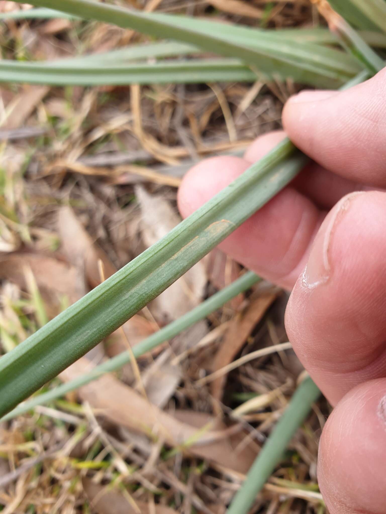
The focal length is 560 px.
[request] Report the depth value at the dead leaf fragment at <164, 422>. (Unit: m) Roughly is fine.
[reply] From where the picture was taken, the dead leaf fragment at <164, 422> is about 0.21 metres away.
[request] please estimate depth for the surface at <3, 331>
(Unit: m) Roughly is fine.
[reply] Looking through the camera, the surface at <3, 331> is about 0.24 metres away.
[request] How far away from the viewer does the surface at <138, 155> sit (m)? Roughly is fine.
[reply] From the viewpoint of this photo, the surface at <138, 155> is 0.25 metres away.
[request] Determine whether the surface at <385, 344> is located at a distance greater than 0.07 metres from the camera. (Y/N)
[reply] Y
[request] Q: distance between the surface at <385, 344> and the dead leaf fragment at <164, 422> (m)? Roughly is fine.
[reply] In the real scene, the surface at <385, 344> and the dead leaf fragment at <164, 422> are separated by 0.10 metres, point to point.
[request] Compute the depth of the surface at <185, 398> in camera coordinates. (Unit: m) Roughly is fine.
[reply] Measured from the camera, the surface at <185, 398> is 0.22 metres away.
